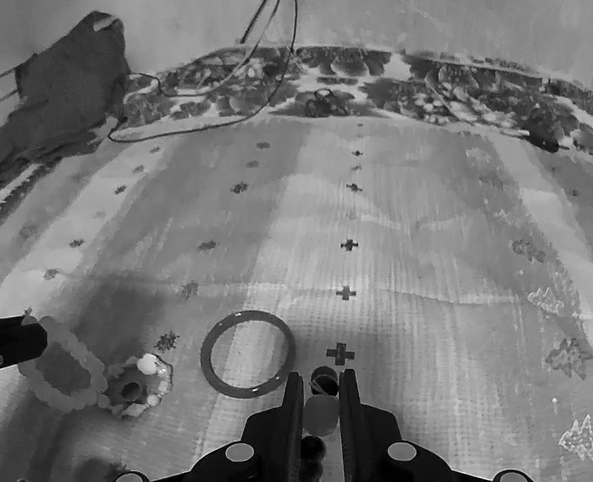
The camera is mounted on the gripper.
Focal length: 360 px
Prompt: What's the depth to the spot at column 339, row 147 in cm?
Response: As far as I can tell, the spot at column 339, row 147 is 52cm from the camera.

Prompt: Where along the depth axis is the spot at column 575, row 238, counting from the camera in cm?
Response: The camera is separated from the spot at column 575, row 238 by 34cm.

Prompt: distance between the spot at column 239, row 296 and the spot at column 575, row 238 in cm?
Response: Measured point to point, the spot at column 239, row 296 and the spot at column 575, row 238 are 39cm apart.

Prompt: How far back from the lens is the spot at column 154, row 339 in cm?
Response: In this image, the depth of the spot at column 154, row 339 is roughly 28cm.

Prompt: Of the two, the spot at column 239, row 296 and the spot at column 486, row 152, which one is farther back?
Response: Comparing the spot at column 239, row 296 with the spot at column 486, row 152, the object at greater depth is the spot at column 486, row 152.

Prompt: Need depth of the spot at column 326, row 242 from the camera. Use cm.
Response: The distance from the camera to the spot at column 326, row 242 comes out to 35cm.

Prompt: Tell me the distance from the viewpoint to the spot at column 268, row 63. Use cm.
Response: The camera sees the spot at column 268, row 63 at a depth of 83cm.

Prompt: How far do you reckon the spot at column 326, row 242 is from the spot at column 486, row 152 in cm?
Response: The Euclidean distance from the spot at column 326, row 242 to the spot at column 486, row 152 measures 34cm.

